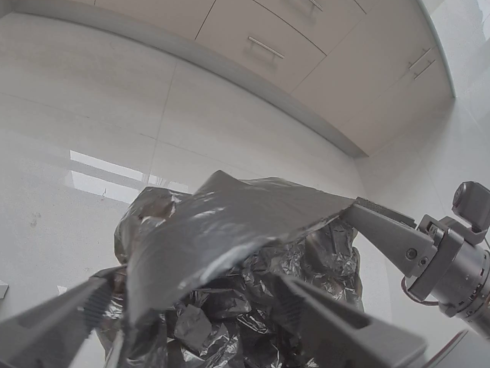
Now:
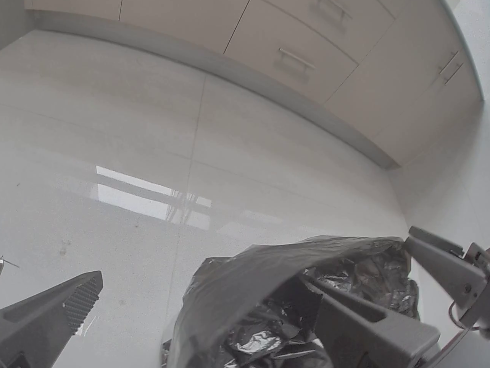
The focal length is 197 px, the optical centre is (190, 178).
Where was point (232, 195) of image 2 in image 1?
[195, 173]
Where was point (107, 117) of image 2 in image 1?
[77, 99]
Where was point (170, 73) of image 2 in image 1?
[141, 57]
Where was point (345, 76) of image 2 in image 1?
[313, 66]
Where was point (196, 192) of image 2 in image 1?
[160, 169]
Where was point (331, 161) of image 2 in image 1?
[297, 147]
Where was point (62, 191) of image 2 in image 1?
[33, 168]
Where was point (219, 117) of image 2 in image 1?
[187, 101]
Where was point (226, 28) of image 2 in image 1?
[198, 15]
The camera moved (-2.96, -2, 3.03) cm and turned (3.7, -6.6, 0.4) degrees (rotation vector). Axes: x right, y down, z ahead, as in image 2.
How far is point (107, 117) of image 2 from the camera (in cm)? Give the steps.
Match in image 1: (77, 99)
Lens distortion: too large to triangulate
Depth ≈ 45.3 cm
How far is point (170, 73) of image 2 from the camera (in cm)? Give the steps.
Match in image 1: (141, 57)
Lens distortion: too large to triangulate
Depth ≈ 64.5 cm
